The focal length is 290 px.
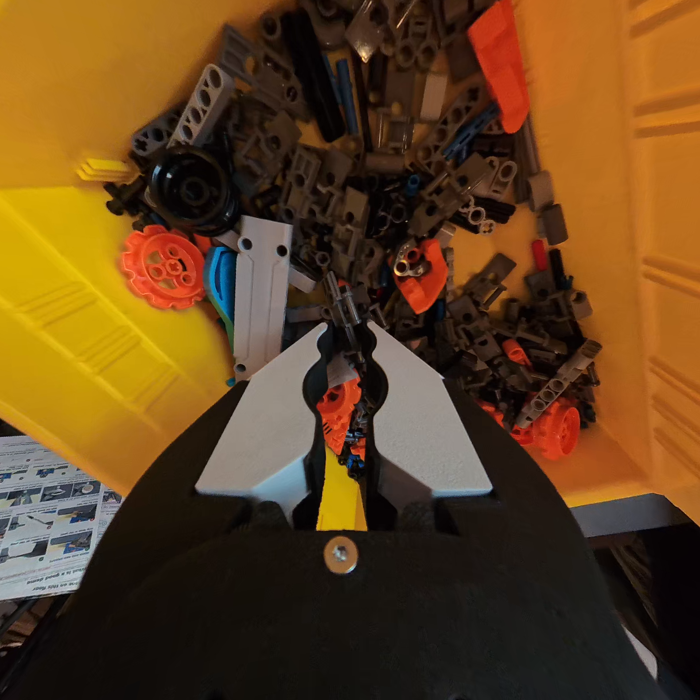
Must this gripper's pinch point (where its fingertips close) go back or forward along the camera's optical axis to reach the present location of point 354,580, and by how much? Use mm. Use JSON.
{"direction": "back", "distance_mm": 106}

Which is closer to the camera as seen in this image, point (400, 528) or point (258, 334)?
point (400, 528)

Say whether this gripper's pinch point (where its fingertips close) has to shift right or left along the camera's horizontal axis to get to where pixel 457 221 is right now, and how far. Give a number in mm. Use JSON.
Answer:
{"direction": "right", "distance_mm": 52}

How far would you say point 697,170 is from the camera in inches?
2.94

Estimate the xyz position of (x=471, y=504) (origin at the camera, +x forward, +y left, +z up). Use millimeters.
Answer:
(62, -25, -32)

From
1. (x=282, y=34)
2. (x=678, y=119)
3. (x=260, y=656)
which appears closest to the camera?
(x=260, y=656)

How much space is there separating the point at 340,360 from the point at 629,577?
775mm

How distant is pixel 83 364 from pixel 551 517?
0.156 metres

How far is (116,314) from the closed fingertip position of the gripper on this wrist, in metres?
0.105

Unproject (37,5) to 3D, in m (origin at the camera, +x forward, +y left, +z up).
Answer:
(0.065, 0.069, 0.077)

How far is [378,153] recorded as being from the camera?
4.89 inches

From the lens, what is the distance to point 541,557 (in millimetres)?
53

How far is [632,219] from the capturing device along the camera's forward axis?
0.099 m

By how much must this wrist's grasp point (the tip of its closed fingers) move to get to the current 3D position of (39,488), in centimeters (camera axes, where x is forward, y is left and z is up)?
(67.9, 88.0, -40.7)

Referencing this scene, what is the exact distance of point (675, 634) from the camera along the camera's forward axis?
0.960 ft

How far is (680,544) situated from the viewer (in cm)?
27.6

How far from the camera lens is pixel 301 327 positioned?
0.539 feet

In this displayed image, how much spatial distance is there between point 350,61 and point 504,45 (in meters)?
0.056

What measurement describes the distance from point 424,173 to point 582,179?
0.195 feet

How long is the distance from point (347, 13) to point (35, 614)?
333.8cm

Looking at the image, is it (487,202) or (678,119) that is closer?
(678,119)

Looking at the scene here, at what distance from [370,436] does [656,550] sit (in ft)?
1.396

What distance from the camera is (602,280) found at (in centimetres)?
12.7

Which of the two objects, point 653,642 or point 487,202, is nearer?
point 487,202

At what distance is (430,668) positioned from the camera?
0.128 ft

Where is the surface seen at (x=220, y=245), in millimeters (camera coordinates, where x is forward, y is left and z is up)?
(150, 66, 53)

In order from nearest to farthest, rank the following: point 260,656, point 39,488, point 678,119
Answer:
1. point 260,656
2. point 678,119
3. point 39,488
